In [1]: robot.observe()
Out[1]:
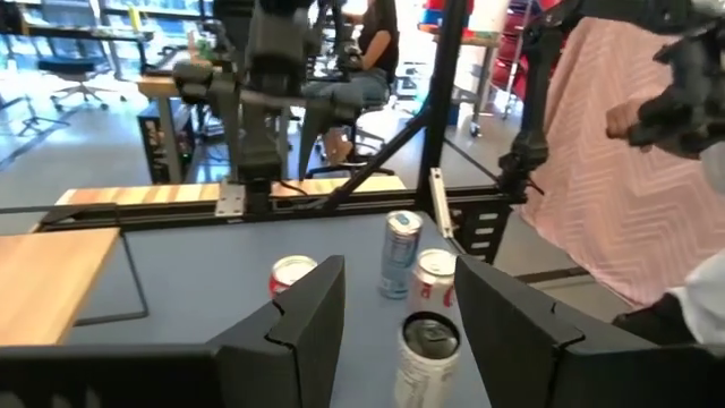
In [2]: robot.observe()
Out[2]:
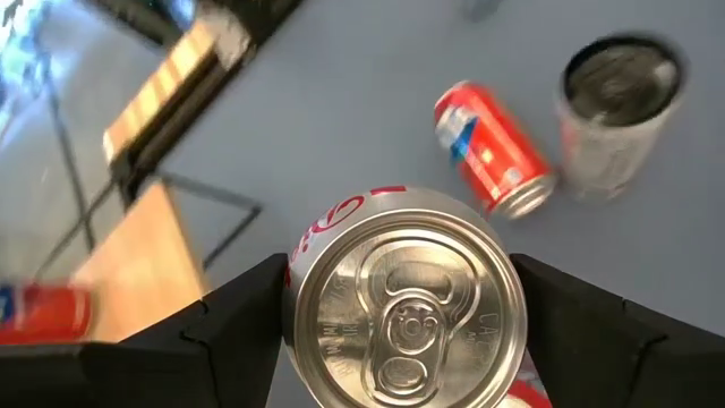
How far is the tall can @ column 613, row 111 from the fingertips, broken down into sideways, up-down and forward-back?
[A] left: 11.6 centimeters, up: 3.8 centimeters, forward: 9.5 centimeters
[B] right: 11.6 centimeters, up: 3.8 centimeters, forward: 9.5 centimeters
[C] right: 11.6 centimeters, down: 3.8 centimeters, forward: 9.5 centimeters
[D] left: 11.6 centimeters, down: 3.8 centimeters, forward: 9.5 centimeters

[B]

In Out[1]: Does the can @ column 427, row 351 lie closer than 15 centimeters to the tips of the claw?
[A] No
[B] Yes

[A]

